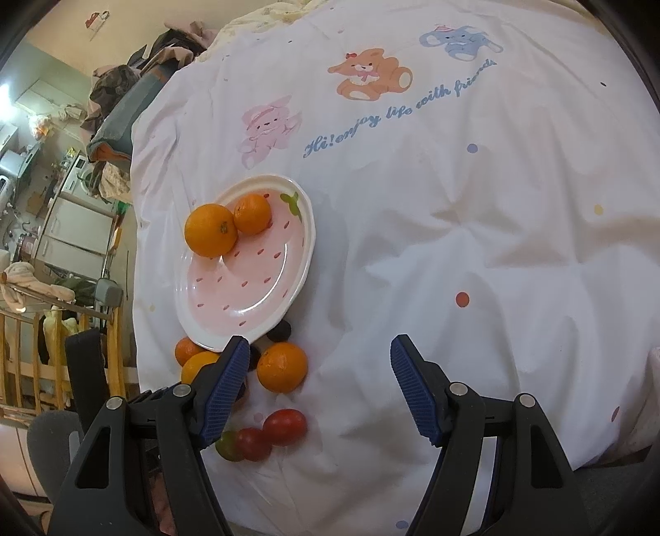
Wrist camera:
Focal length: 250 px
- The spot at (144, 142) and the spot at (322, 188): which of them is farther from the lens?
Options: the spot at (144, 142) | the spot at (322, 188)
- the spot at (144, 142)
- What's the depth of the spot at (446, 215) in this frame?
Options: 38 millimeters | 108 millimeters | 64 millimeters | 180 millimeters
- 180 millimeters
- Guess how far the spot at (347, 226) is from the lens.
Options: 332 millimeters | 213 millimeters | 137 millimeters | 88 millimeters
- 213 millimeters
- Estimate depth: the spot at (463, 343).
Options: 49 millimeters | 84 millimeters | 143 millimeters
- 143 millimeters
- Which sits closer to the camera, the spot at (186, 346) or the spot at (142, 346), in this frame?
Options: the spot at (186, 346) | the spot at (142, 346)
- the spot at (186, 346)
